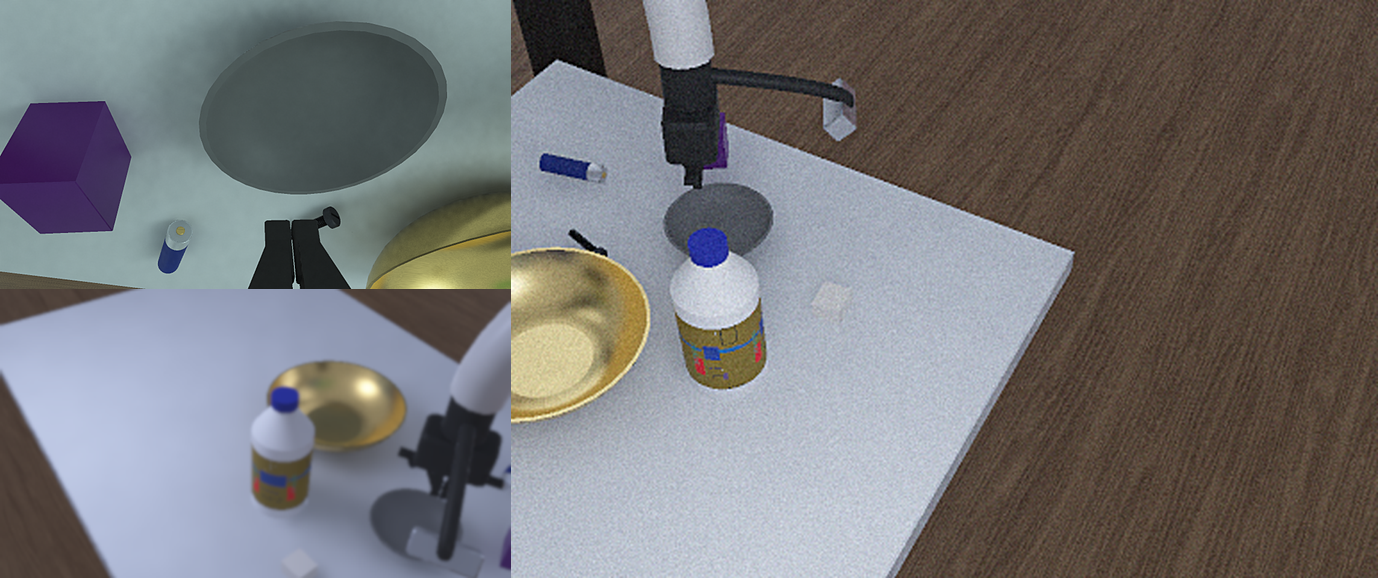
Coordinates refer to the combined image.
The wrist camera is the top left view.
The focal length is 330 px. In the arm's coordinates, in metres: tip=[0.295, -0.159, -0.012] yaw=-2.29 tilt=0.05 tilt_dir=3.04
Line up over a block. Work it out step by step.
Block: pixel (65, 168)
Spot straight below the gripper: (278, 126)
Offset right in the picture: about -0.087 m
Offset up in the picture: about 0.018 m, ignoring height (the point only appears below the landing spot because of the viewpoint)
Picture right, in the arm's axes = (cos(yaw), sin(yaw)) = (cos(-2.29), sin(-2.29)) = (-0.659, -0.752)
Picture up, in the arm's axes = (-sin(yaw), cos(yaw)) = (0.752, -0.659)
Move = offset right * picture right + offset up * picture up = -0.087 * (-0.659, -0.752) + 0.018 * (0.752, -0.659) = (0.071, 0.054) m
Goal = tip + move = (0.295, -0.159) + (0.071, 0.054) = (0.366, -0.105) m
Distance to move = sqrt(0.071^2 + 0.054^2) = 0.089 m
Lined up before moving (within 0.02 m)? 0.089 >= 0.02, so no
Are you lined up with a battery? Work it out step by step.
Battery: pixel (175, 245)
Spot straight below the gripper: (278, 126)
Offset right in the picture: about -0.072 m
Offset up in the picture: about -0.107 m
Picture right, in the arm's axes = (cos(yaw), sin(yaw)) = (cos(-2.29), sin(-2.29)) = (-0.659, -0.752)
Picture up, in the arm's axes = (-sin(yaw), cos(yaw)) = (0.752, -0.659)
Move = offset right * picture right + offset up * picture up = -0.072 * (-0.659, -0.752) + (-0.107) * (0.752, -0.659) = (-0.033, 0.125) m
Goal = tip + move = (0.295, -0.159) + (-0.033, 0.125) = (0.262, -0.034) m
Distance to move = sqrt((-0.033)^2 + 0.125^2) = 0.129 m
Lined up (within 0.02 m)? 0.129 >= 0.02, so no
